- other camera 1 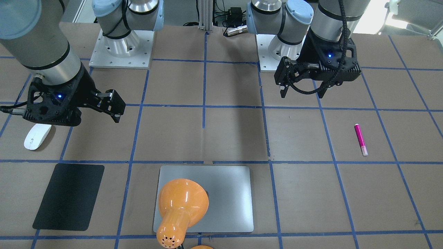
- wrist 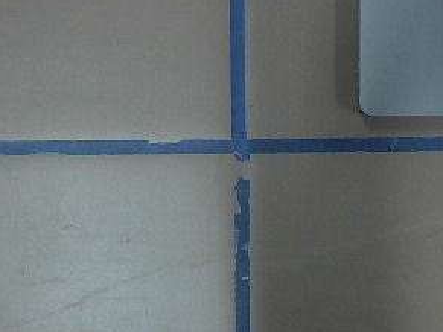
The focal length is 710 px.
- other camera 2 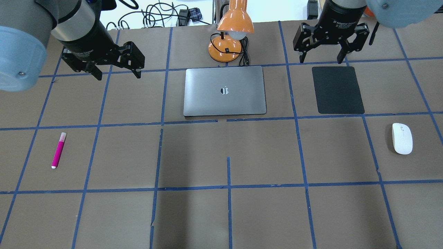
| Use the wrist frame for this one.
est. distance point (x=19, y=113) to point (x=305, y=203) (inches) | 8 |
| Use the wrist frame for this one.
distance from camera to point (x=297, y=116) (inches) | 19 |
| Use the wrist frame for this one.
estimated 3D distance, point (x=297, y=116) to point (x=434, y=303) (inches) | 6 |
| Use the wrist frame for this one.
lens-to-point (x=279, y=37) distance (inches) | 19 |
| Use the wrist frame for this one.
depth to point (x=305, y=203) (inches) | 19 |
